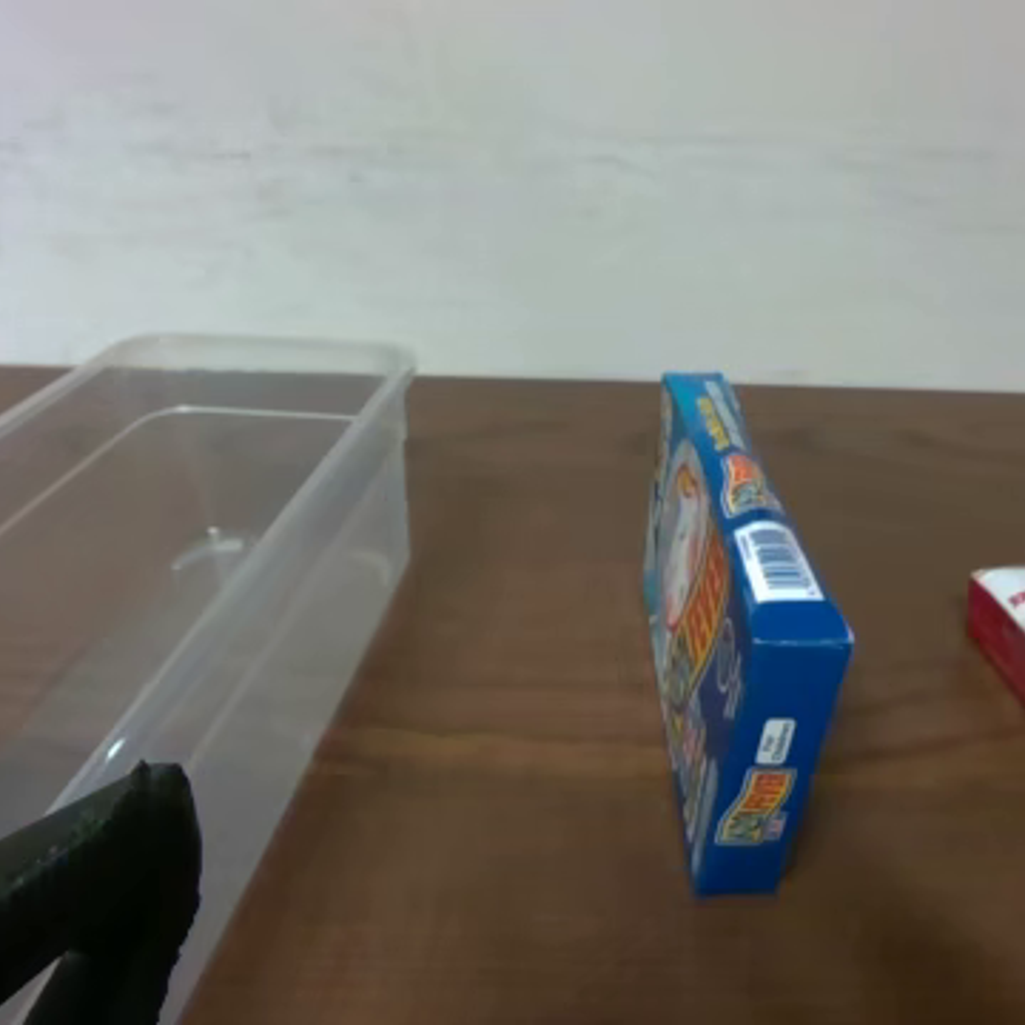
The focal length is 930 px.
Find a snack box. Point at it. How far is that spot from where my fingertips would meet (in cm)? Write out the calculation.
Where the fingertips would meet: pixel (650, 847), depth ~ 9.5 cm
Snack box: pixel (747, 624), depth ~ 24.2 cm
Ahead = object depth - fingertip depth = 24.2 - 9.5 = 14.7 cm
Right of the fingertips ~ 2.5 cm
Down from the fingertips ~ -0.4 cm
Distance = sqrt(ahead**2 + right**2 + down**2) = sqrt(14.7**2 + 2.5**2 + (-0.4)**2) = 14.9 cm
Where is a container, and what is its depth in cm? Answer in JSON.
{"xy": [86, 607], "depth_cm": 36.7}
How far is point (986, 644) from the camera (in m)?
0.38
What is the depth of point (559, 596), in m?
0.41
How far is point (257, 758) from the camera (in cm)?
27.7
